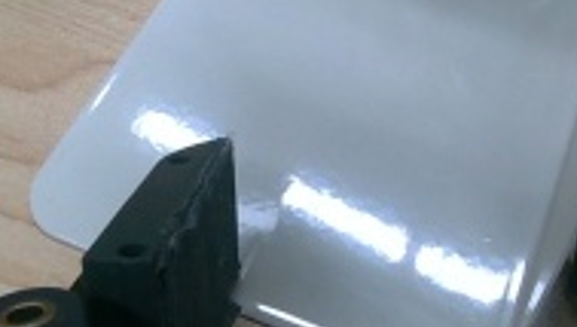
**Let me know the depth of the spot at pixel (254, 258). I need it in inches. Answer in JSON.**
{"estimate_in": 4.4}

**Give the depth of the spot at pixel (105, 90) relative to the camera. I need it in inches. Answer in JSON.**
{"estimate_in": 5.2}

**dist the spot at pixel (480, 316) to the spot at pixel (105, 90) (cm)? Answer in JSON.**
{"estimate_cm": 8.1}

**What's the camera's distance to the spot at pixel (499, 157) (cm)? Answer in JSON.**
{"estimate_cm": 11.5}

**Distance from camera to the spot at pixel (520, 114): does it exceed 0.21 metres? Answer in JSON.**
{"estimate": false}

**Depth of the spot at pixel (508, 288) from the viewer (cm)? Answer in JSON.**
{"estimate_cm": 10.3}

